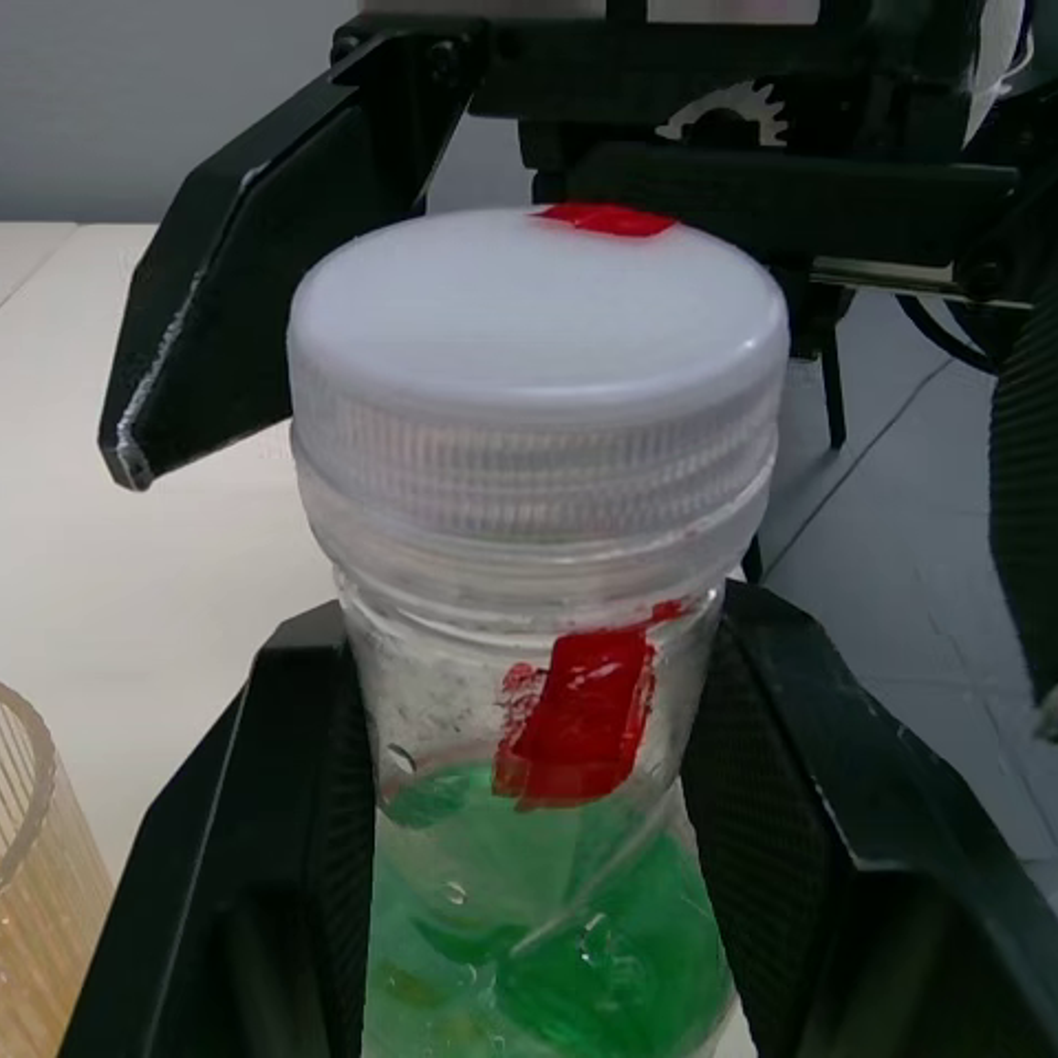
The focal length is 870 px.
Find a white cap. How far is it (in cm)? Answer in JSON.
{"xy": [534, 391], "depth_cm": 5.4}
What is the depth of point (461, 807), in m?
0.076
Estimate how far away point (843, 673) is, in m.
0.067
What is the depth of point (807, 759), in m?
0.061
